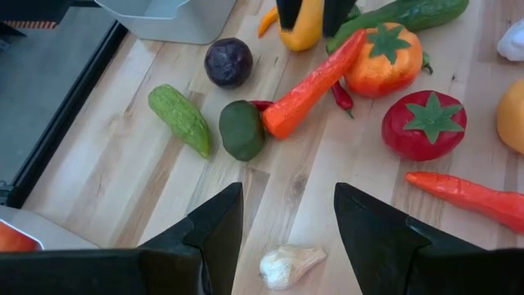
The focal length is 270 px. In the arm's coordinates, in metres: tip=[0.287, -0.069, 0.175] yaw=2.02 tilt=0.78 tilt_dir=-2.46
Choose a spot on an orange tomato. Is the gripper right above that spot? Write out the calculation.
Orange tomato: at (385, 61)
Spot straight below the gripper: (315, 237)
Error right in the picture: about 0.086 m
Error up in the picture: about 0.162 m
Picture right, in the arm's axes = (cos(yaw), sin(yaw)) = (cos(2.02), sin(2.02)) = (-0.434, 0.901)
Picture up, in the arm's axes = (-sin(yaw), cos(yaw)) = (-0.901, -0.434)
Move = error right * picture right + error up * picture up = 0.086 * (-0.434, 0.901) + 0.162 * (-0.901, -0.434) = (-0.183, 0.007) m
Goal = tip + move = (0.287, -0.069) + (-0.183, 0.007) = (0.104, -0.062) m
Length of the move = sqrt((-0.183)^2 + 0.007^2) = 0.183 m
Lined up (within 0.02 m)? 0.183 >= 0.02, so no
